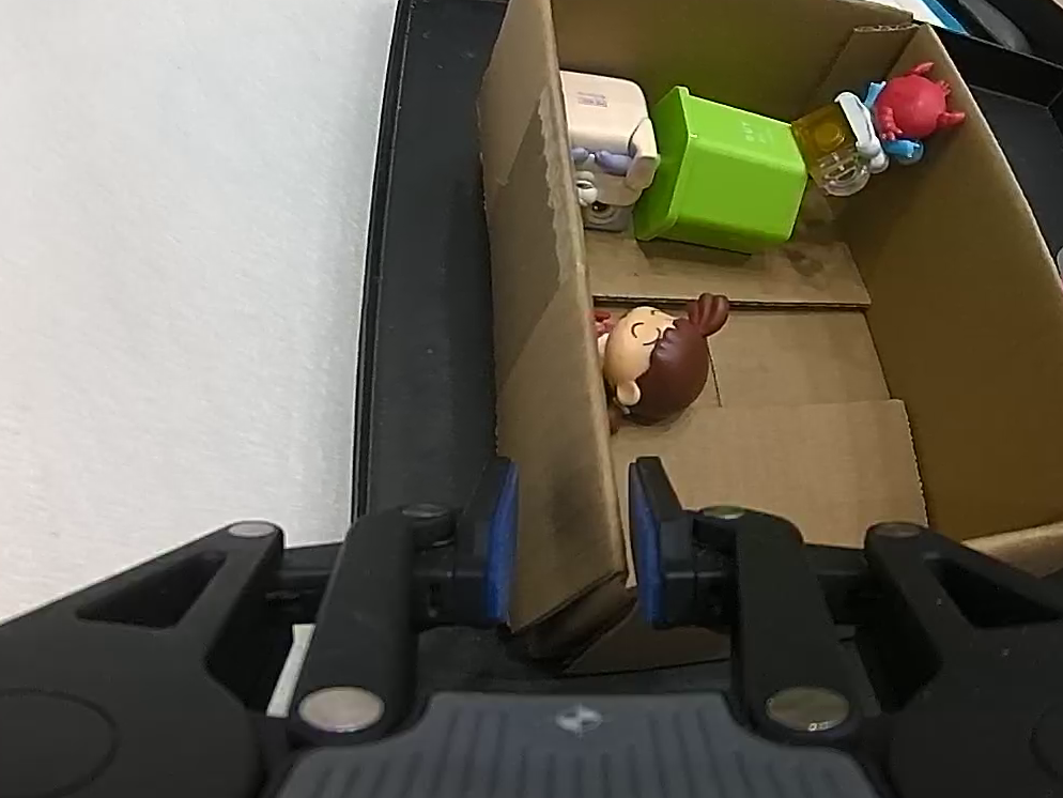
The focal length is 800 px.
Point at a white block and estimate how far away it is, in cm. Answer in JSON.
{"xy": [606, 131], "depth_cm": 26.3}
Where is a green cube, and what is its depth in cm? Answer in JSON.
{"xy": [724, 186], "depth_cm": 27.1}
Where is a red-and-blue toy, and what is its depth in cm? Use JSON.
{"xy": [890, 120], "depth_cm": 26.2}
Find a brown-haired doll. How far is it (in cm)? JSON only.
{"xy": [660, 361], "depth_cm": 23.7}
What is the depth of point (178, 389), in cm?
23.6
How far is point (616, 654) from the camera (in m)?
0.181
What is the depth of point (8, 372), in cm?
22.1
